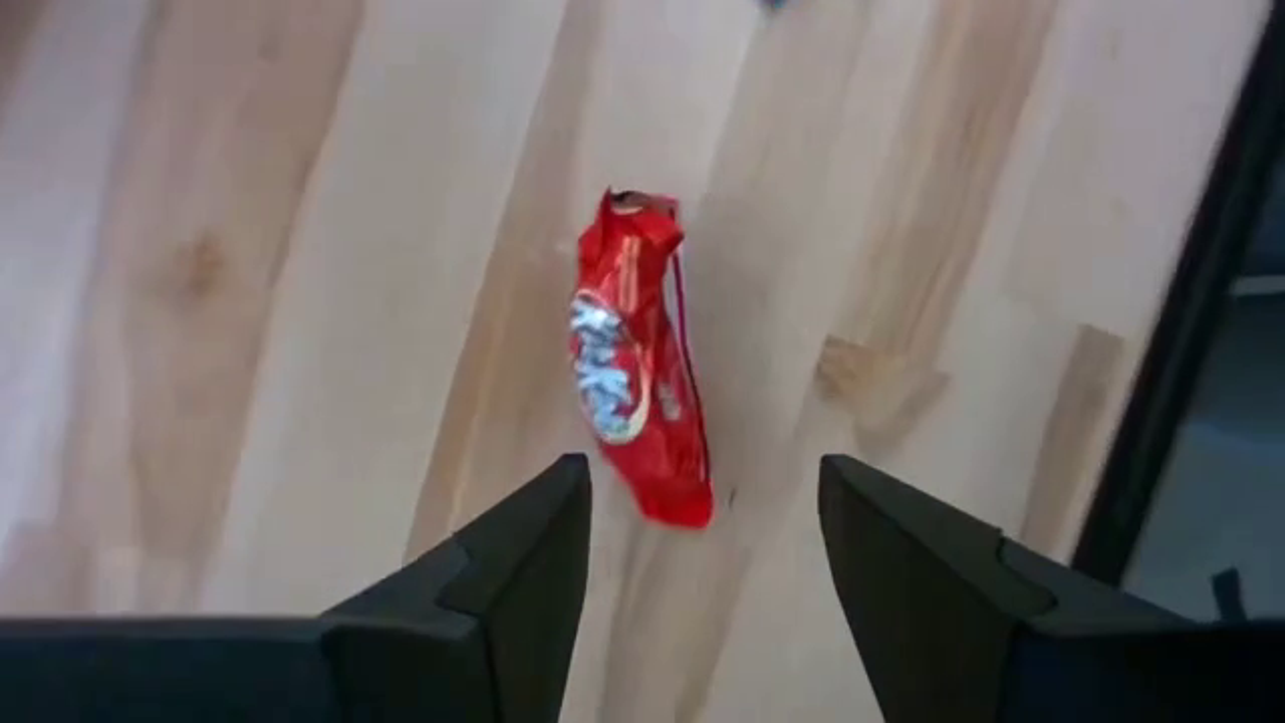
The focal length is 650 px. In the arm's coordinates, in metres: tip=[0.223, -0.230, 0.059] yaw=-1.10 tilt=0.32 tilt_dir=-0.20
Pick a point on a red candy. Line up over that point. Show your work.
Red candy: pixel (631, 362)
Going straight down, the gripper lands at: (658, 434)
Error right in the picture: about -0.007 m
Error up in the picture: about 0.017 m
Picture right, in the arm's axes = (cos(yaw), sin(yaw)) = (cos(-1.10), sin(-1.10)) = (0.454, -0.891)
Picture up, in the arm's axes = (-sin(yaw), cos(yaw)) = (0.891, 0.454)
Move = error right * picture right + error up * picture up = -0.007 * (0.454, -0.891) + 0.017 * (0.891, 0.454) = (0.012, 0.014) m
Goal = tip + move = (0.223, -0.230) + (0.012, 0.014) = (0.235, -0.216) m
Distance to move = sqrt(0.012^2 + 0.014^2) = 0.018 m
Lined up already (within 0.02 m)? 0.018 < 0.02, so yes
